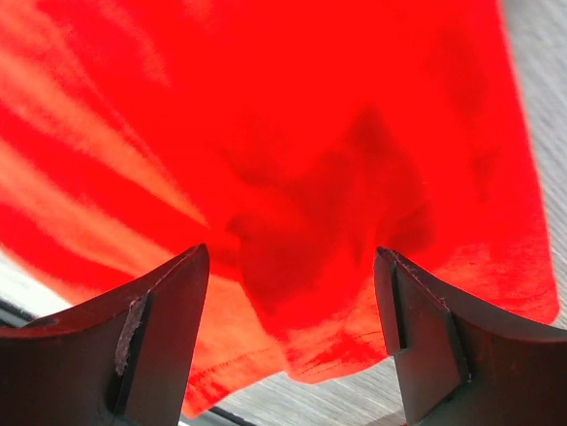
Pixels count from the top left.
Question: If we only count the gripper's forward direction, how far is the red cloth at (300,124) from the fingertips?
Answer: approximately 26 millimetres

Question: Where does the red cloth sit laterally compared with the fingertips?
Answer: 3 millimetres right

